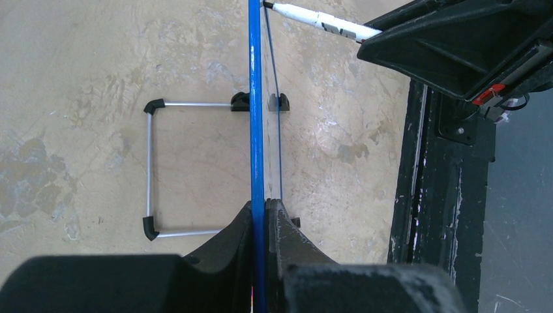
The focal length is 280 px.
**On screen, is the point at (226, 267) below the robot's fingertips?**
yes

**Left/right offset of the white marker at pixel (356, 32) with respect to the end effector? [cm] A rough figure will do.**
6 cm to the right

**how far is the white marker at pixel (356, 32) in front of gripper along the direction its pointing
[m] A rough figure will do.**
0.10 m

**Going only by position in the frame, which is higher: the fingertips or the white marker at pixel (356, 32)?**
the white marker at pixel (356, 32)

